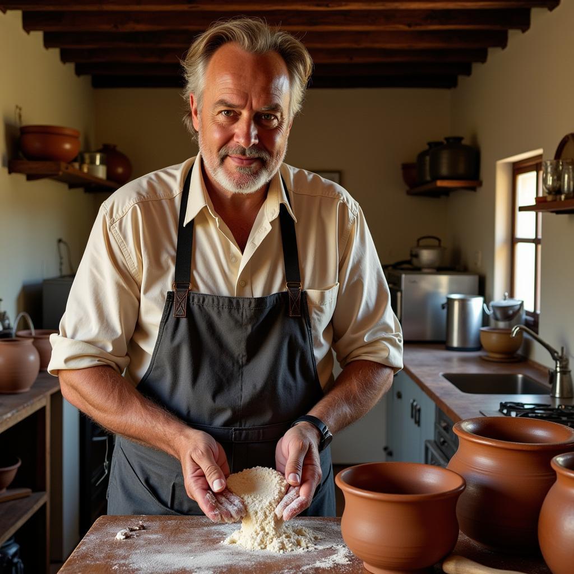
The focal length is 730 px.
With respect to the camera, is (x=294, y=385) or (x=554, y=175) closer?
(x=294, y=385)

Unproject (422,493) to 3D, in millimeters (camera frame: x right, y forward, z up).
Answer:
(214, 1155, -326)

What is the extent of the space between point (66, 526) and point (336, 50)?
10.7 feet

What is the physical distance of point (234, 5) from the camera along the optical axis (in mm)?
3580

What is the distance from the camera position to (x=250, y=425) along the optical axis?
1581 millimetres

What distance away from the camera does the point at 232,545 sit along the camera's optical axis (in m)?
1.25

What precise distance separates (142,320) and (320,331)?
0.41 meters

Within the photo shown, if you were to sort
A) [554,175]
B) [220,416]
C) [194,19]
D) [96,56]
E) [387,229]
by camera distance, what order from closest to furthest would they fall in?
[220,416], [554,175], [194,19], [96,56], [387,229]

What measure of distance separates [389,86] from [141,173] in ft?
6.55

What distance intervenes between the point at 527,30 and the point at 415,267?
5.57ft

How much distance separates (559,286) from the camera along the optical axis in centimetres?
338

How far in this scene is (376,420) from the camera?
16.3 feet

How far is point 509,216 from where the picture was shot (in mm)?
4363

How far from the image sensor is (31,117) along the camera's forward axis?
411 centimetres

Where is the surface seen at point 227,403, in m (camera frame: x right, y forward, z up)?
(-0.13, 1.57, -0.25)

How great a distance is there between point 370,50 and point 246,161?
3.42m

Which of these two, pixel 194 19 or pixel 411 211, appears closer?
pixel 194 19

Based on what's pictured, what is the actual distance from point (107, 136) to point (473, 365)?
333 centimetres

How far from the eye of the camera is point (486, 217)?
4551mm

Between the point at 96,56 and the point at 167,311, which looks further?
the point at 96,56

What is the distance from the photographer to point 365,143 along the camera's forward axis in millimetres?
5613

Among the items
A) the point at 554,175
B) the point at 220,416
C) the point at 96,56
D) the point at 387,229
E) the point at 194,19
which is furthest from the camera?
the point at 387,229

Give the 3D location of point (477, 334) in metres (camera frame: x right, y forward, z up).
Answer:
(1.11, 4.26, -0.28)
